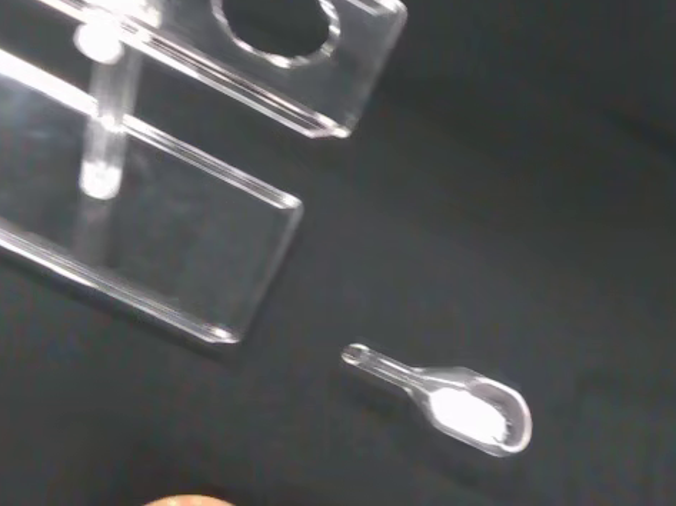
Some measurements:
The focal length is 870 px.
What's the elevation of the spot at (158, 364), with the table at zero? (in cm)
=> 0.0
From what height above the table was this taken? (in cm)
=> 43.5
